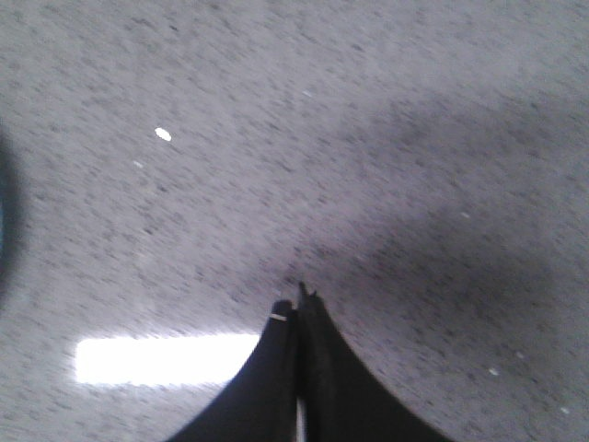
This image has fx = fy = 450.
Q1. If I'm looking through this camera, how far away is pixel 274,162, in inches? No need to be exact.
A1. 10

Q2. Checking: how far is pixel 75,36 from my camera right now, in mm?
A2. 264

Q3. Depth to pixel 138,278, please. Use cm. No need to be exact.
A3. 25

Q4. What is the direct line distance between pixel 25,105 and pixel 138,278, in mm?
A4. 120

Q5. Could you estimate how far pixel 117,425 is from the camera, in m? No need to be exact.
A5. 0.24

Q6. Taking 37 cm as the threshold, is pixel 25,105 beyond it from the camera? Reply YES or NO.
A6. NO

